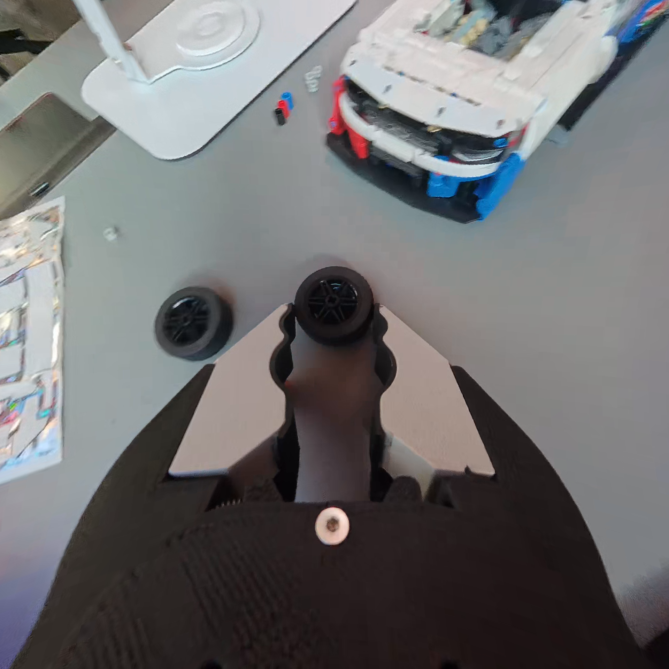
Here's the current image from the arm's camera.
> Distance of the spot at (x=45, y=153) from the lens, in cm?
24.5
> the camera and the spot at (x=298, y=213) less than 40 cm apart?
yes
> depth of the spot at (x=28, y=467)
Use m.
0.164
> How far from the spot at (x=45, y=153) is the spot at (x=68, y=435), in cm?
25.0
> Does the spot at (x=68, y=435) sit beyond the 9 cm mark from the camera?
yes
